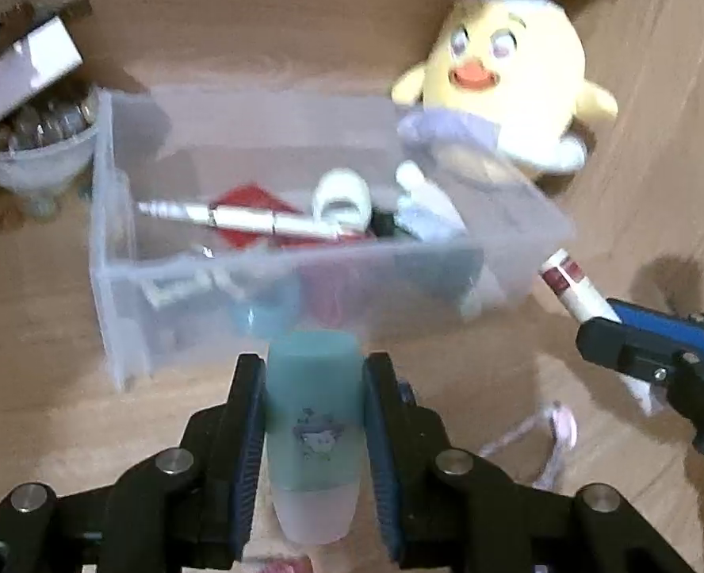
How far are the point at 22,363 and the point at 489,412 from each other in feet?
0.81

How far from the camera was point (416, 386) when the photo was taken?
0.26 m

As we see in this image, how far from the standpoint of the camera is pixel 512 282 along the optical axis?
0.29 m

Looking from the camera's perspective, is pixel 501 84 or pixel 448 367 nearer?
pixel 448 367

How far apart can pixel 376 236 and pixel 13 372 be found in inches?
8.90

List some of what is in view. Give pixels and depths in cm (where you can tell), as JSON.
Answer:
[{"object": "pink cord", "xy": [565, 424]}, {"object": "clear plastic bin", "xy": [127, 305]}, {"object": "frosted cap", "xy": [314, 432], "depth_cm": 11.6}]

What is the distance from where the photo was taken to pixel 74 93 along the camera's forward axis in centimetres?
28.0

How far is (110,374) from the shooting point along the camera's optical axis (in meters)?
0.21

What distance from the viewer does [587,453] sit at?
0.24 m

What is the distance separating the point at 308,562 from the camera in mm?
176

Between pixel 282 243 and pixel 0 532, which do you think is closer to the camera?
pixel 0 532

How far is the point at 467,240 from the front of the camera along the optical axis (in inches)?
9.19

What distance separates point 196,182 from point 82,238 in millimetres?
92

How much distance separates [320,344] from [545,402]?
202mm

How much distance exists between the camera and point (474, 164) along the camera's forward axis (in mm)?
343

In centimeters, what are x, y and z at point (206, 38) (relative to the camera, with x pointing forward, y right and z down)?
(34.4, -11.6, -19.9)

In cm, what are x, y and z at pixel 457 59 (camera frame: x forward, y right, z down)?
(37.7, 9.3, -19.1)

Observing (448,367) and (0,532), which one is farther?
(448,367)
